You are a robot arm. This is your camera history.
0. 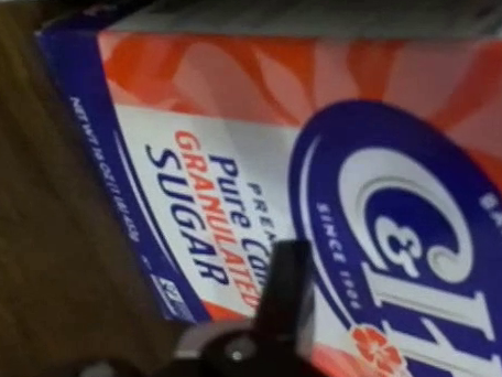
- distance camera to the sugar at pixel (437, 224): 15 cm
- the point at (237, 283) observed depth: 22 cm
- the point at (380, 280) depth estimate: 17 cm
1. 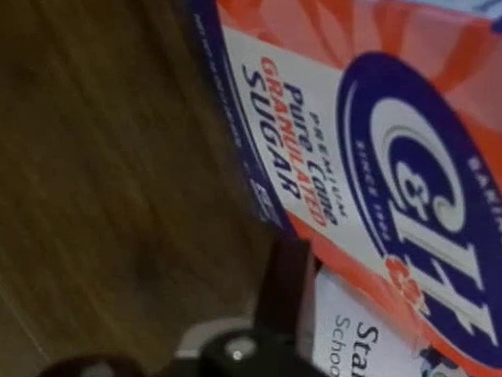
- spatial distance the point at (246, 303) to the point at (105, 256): 6 cm
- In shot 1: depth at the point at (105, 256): 25 cm
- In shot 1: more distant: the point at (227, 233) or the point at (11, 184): the point at (227, 233)
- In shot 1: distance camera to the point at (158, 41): 25 cm
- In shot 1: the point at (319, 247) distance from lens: 25 cm
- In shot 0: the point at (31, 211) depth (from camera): 23 cm
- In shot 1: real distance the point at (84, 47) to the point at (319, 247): 9 cm
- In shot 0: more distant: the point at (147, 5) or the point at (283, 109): the point at (147, 5)
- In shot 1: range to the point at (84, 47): 24 cm
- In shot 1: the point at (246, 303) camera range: 29 cm
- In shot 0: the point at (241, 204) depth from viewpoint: 19 cm
